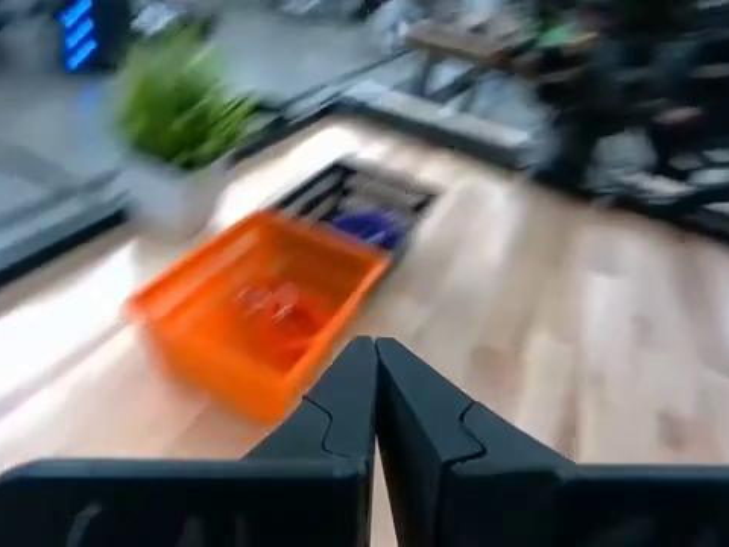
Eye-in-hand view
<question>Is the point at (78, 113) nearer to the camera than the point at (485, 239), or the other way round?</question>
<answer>point at (485, 239)</answer>
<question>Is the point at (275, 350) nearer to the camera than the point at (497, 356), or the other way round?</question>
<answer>point at (275, 350)</answer>
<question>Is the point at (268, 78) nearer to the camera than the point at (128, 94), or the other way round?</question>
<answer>point at (128, 94)</answer>
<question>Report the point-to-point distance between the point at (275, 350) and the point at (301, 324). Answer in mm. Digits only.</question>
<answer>27</answer>
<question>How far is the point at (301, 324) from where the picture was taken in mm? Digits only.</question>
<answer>351</answer>
